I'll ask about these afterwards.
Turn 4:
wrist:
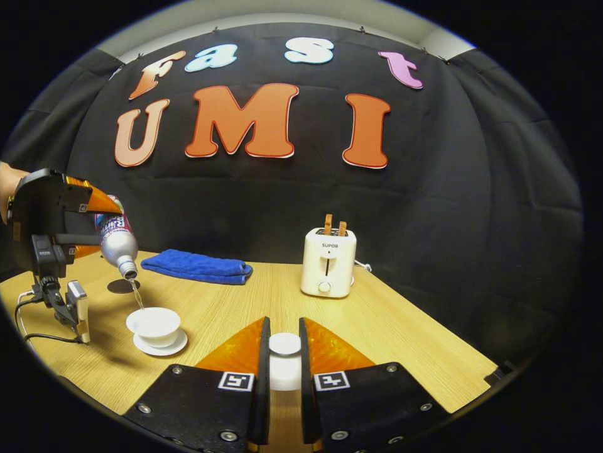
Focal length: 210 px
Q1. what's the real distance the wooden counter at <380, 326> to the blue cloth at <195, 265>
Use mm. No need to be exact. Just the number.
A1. 530

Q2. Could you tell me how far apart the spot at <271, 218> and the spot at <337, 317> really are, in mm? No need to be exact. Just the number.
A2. 411

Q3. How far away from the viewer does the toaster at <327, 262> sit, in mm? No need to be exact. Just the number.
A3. 445

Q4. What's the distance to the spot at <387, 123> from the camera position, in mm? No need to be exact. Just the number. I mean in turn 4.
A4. 542

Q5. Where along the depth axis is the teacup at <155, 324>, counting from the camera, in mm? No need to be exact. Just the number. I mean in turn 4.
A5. 192

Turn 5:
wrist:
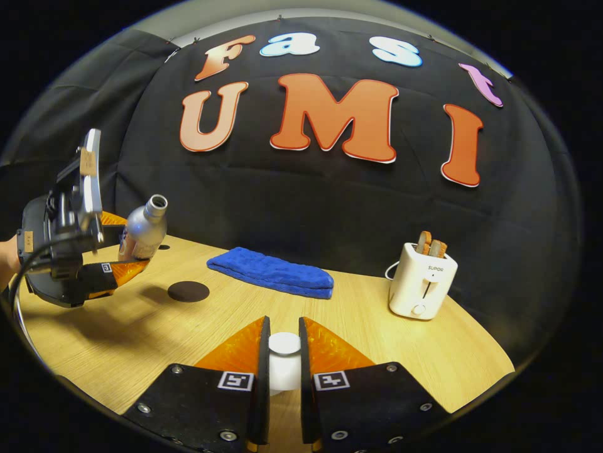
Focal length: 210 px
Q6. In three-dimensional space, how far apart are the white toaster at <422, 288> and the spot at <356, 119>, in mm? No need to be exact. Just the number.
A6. 522

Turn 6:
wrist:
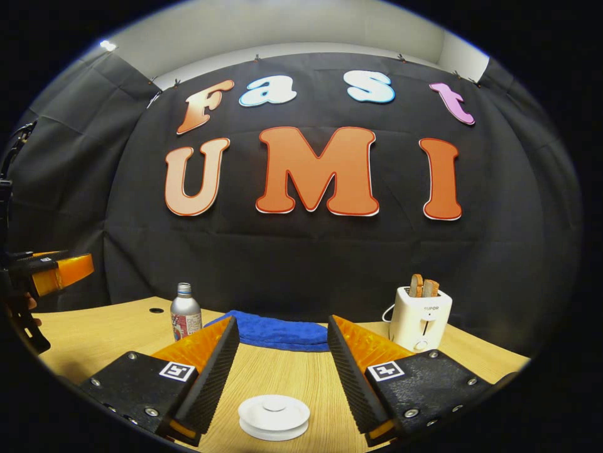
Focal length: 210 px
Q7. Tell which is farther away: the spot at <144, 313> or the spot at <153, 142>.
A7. spot at <153, 142>

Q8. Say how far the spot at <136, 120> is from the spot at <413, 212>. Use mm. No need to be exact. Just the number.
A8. 1386

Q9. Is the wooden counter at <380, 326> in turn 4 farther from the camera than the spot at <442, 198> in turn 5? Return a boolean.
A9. False

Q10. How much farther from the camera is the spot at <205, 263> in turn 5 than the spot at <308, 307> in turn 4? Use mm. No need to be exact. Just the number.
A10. 154

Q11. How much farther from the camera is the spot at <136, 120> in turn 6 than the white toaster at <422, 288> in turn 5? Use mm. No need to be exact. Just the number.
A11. 301

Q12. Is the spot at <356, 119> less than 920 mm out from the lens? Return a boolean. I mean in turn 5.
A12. True

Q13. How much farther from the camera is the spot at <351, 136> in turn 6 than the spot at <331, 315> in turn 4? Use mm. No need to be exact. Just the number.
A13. 186

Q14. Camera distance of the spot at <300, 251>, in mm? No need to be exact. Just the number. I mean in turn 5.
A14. 660

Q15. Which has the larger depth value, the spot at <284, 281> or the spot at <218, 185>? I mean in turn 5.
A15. spot at <218, 185>

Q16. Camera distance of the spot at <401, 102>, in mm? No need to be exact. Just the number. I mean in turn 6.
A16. 539

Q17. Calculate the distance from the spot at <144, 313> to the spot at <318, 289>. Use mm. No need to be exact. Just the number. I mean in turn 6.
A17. 595

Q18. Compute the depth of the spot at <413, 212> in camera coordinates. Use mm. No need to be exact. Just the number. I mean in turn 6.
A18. 536

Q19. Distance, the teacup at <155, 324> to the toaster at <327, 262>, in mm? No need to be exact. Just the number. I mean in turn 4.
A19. 369

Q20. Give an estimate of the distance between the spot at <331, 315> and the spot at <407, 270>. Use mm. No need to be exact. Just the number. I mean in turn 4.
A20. 423

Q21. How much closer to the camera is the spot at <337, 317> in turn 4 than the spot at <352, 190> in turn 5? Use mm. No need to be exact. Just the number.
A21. 201

